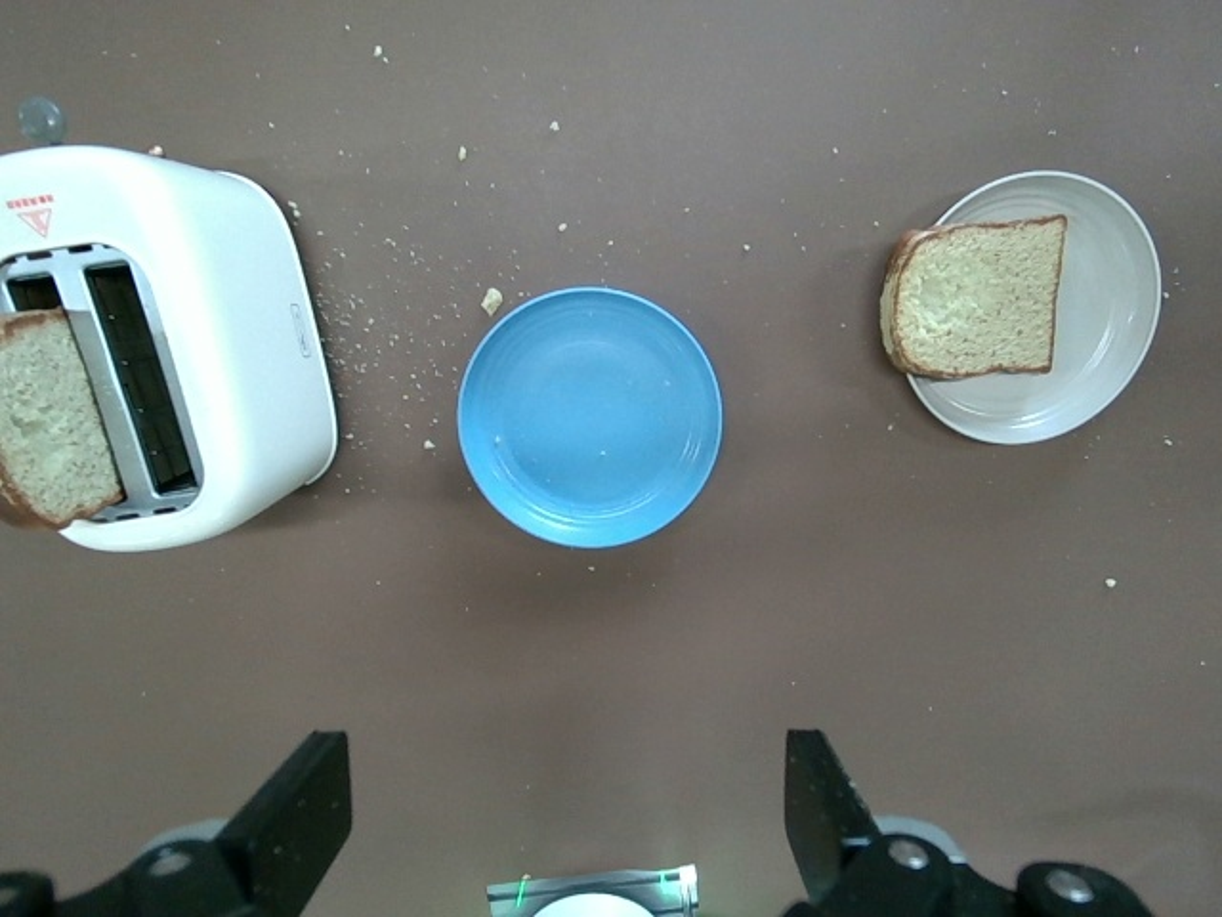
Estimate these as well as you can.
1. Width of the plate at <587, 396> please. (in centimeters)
about 19.7 cm
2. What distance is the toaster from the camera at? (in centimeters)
about 39.0 cm
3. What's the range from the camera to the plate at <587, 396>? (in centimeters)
about 57.0 cm
